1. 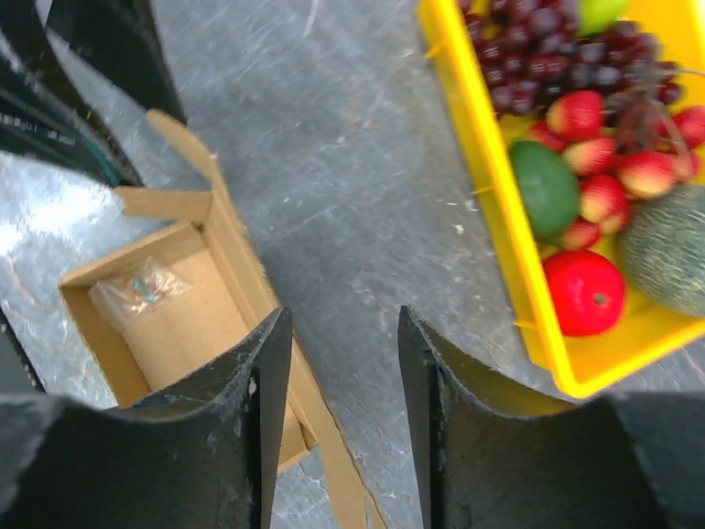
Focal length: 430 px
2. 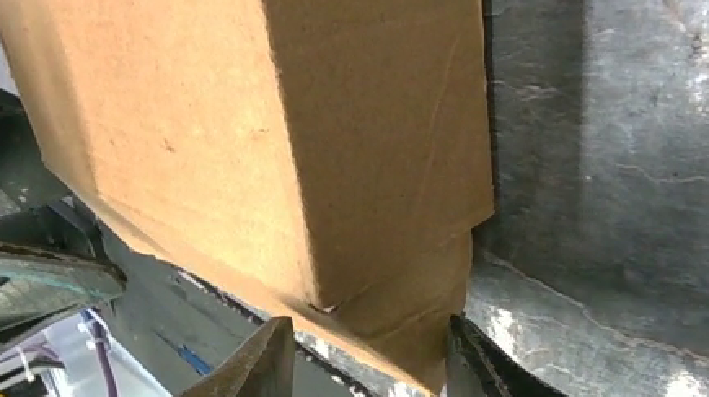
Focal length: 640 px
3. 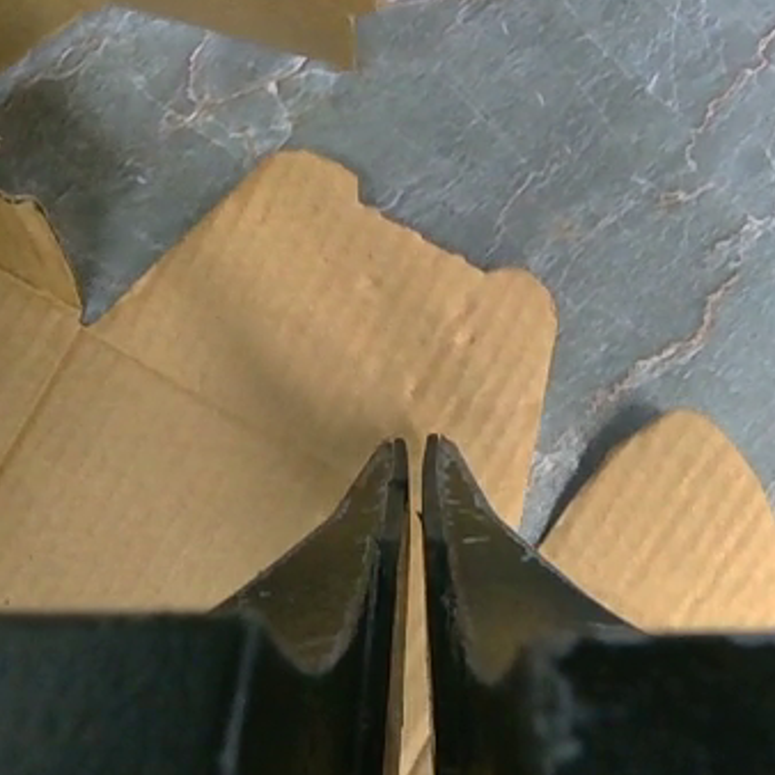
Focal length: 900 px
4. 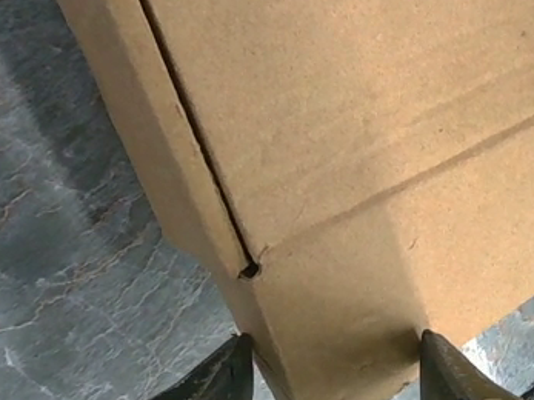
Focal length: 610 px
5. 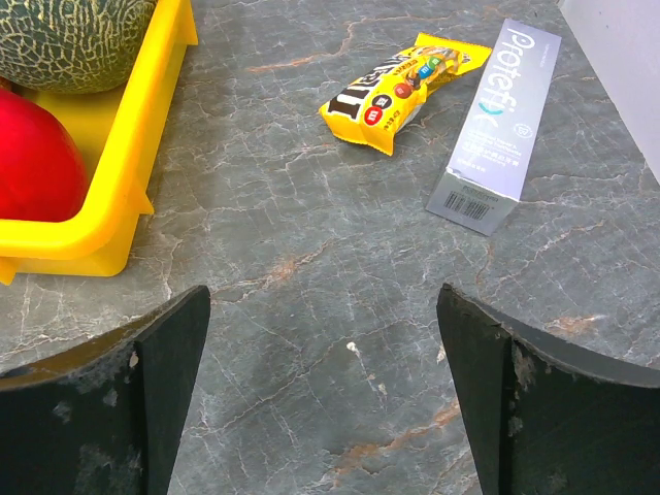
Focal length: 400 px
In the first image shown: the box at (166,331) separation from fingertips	22.8 cm.
